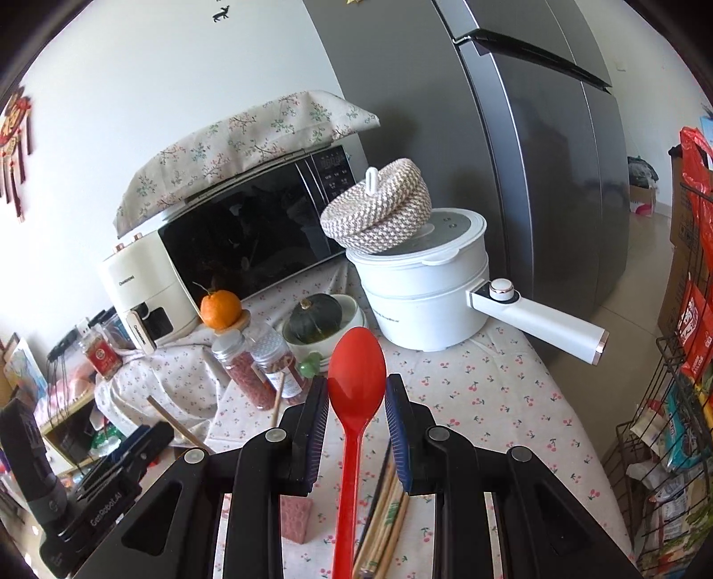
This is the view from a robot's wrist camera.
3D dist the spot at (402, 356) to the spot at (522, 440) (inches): 9.8
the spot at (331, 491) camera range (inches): 11.6
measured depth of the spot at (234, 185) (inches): 18.8
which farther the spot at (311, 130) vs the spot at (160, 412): spot at (311, 130)
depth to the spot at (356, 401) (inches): 4.6
